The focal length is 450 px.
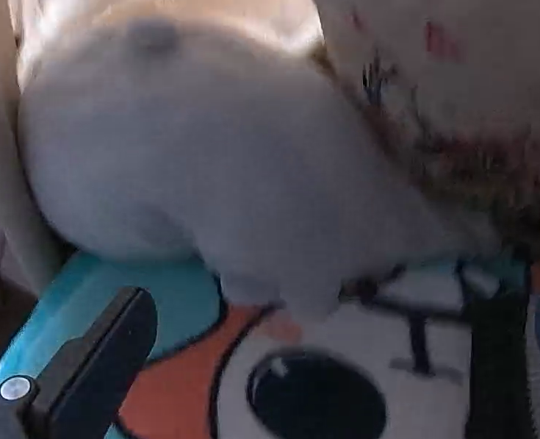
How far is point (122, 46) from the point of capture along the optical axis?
0.332 meters

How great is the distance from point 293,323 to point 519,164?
212mm

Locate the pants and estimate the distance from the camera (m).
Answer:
(497, 398), 0.259 m

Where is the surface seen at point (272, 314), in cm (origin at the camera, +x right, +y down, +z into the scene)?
(0.0, 7.9, 37.2)

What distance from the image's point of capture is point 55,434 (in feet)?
0.226

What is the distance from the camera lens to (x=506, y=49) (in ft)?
0.703

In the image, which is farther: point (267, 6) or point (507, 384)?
point (267, 6)

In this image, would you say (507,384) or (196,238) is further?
(196,238)

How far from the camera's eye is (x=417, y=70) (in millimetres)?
256

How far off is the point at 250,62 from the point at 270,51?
0.074ft

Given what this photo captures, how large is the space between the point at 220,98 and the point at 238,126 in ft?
0.080

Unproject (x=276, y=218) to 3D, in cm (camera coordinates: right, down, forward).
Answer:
(0.5, -0.1, 32.8)

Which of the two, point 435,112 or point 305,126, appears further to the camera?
point 305,126

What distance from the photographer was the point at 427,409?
0.944 ft

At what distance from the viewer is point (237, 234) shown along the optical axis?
0.340 metres

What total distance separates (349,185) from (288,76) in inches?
3.65

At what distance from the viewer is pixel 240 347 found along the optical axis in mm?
349

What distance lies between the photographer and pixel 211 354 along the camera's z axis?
346 millimetres
